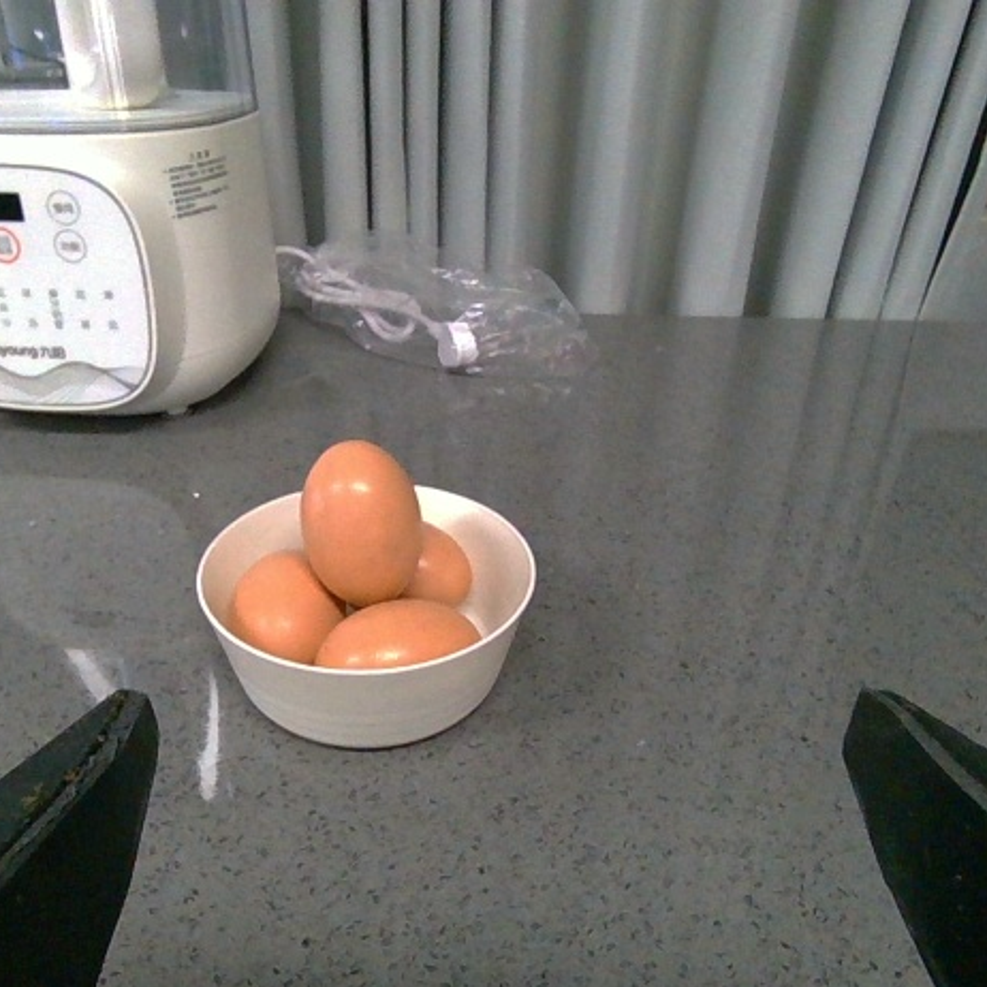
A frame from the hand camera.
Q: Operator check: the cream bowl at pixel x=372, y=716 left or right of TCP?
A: Left.
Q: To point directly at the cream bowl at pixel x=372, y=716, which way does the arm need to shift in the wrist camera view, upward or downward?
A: Move down in the image.
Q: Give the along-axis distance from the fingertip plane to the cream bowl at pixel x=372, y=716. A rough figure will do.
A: Still 13 cm.
